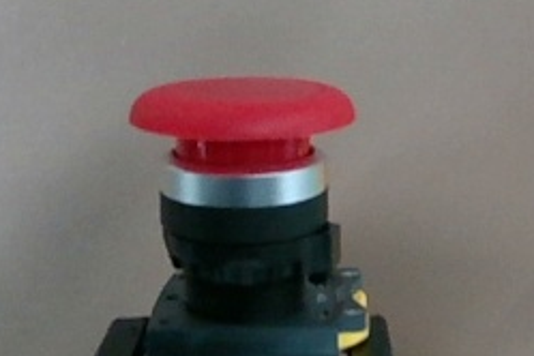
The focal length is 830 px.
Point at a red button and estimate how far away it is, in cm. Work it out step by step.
Position in the image: (241, 127)
Edge pixels: (136, 125), (346, 125)
Size in pixels = 346 - 136 = 210 px
Real size ≈ 3.7 cm
Distance = focal length * real size / size in pixels = 830 * 3.7 / 210 = 14.6 cm
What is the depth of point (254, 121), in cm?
13.7
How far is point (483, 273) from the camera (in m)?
0.442
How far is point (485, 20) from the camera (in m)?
0.407
